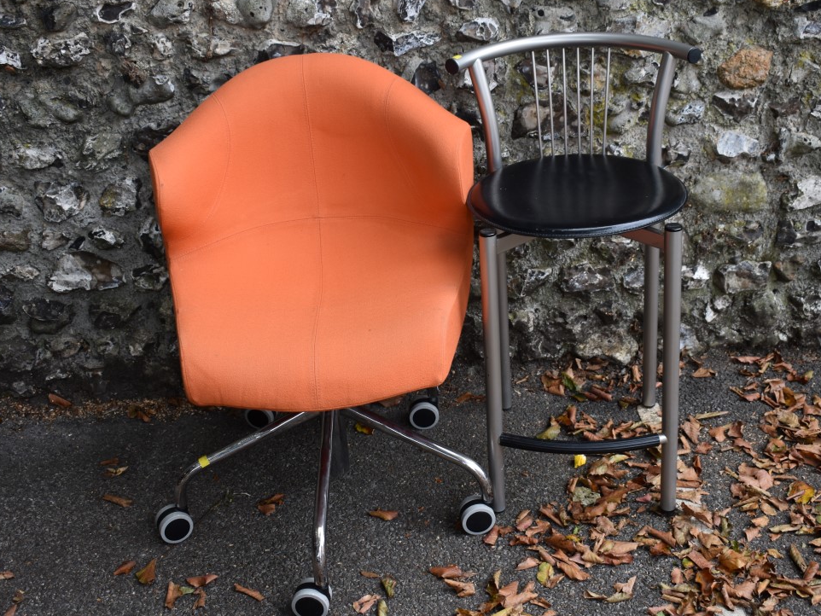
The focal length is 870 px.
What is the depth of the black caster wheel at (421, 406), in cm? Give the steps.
Opposite edges: (424, 391), (424, 430)
True size ≈ 11.0 cm
Apparent size = 430 − 391 = 39 px
Distance = focal length × true size ÷ apparent size = 870 × 11.0 ÷ 39 = 245.4 cm
